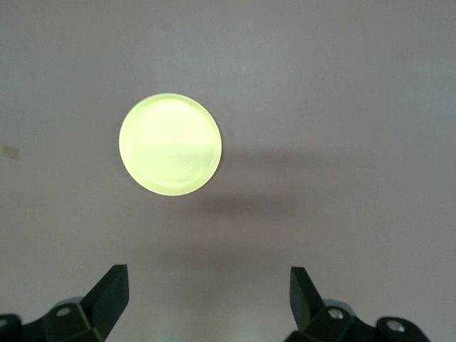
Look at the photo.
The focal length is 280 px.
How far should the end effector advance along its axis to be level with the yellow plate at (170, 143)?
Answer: 35.9 centimetres
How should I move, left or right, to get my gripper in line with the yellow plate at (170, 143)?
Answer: left
